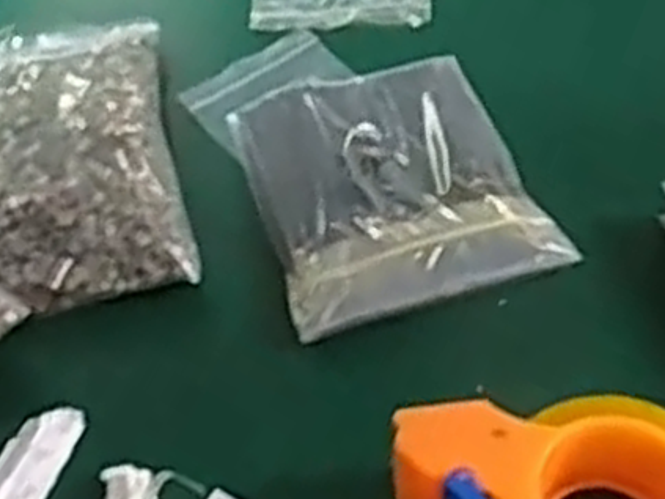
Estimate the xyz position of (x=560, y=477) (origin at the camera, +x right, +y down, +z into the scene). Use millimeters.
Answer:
(103, 103, 557)

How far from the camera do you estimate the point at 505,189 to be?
2.290 feet

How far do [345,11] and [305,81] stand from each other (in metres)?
0.09

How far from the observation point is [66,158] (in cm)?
71.2

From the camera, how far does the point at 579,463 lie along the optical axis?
1.817ft

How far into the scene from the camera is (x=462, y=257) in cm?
66.6

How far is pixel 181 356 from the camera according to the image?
0.66 metres

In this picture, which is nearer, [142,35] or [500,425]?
[500,425]

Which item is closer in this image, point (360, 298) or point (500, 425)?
point (500, 425)

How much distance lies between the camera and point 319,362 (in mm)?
674

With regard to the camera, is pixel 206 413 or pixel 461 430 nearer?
pixel 461 430

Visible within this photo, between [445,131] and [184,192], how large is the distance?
15.7 centimetres

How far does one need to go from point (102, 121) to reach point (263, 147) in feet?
0.32

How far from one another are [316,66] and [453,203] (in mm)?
166

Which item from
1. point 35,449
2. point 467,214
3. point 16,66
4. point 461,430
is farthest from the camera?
point 16,66

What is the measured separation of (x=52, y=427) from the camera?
0.62m

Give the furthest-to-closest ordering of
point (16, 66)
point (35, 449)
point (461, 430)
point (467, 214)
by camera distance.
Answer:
1. point (16, 66)
2. point (467, 214)
3. point (35, 449)
4. point (461, 430)

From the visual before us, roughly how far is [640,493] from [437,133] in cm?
25.5

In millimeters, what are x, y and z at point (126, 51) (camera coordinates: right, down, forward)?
(-130, -126, 787)

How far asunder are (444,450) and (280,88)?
0.31 meters

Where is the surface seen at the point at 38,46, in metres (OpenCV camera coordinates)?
(-0.188, -0.130, 0.800)

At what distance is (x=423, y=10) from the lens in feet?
2.77

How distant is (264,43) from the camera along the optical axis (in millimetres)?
838
